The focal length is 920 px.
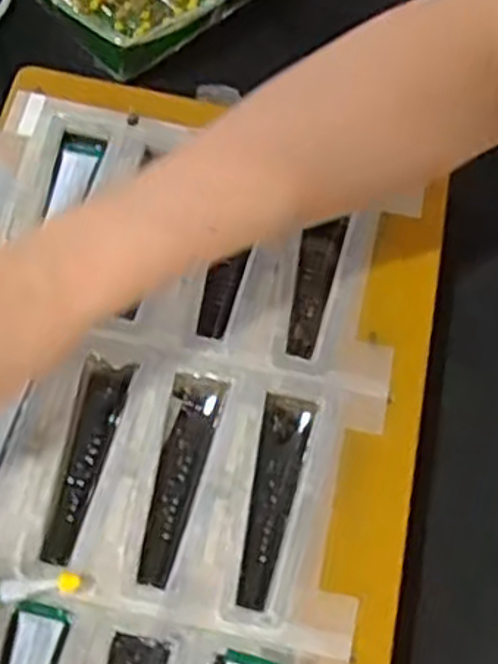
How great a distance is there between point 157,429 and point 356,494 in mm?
91

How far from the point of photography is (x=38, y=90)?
1.523 ft

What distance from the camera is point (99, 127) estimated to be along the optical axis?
0.459m

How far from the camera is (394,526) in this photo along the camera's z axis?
40.1cm

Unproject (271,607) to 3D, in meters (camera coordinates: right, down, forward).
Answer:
(0.009, 0.113, 0.382)

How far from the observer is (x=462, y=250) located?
49.3 cm

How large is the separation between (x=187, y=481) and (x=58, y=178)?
0.531ft

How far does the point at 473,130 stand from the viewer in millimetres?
370

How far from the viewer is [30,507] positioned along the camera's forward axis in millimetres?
390

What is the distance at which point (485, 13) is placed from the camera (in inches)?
13.47

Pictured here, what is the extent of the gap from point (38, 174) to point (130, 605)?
0.688ft

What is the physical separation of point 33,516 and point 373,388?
159 mm

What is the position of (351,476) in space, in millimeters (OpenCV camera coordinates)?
(45, 63, 405)

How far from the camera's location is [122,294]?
34.1 centimetres

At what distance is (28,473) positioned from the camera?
39.4 centimetres

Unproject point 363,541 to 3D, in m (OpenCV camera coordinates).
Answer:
(0.049, 0.089, 0.396)

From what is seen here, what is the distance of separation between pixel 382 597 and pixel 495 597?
0.074 m
